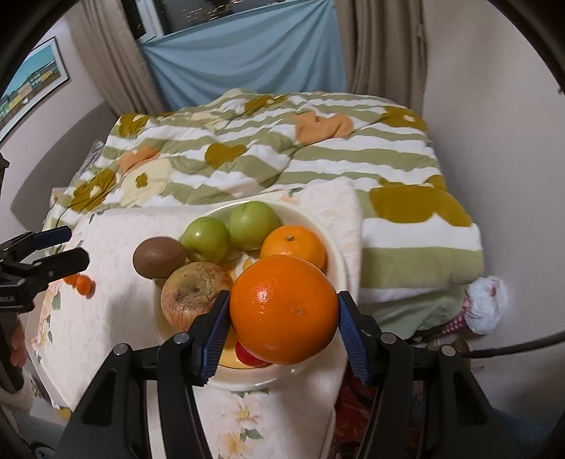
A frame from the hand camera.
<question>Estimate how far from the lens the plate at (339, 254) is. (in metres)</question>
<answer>around 0.189 metres</answer>
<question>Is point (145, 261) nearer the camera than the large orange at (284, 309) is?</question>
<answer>no</answer>
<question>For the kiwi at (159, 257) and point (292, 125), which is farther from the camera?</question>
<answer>point (292, 125)</answer>
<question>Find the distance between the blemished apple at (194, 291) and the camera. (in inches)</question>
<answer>around 6.2 inches</answer>
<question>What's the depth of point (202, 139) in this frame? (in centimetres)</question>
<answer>around 74.0 centimetres</answer>
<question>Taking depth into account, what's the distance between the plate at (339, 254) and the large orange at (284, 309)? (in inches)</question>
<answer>around 4.4 inches</answer>
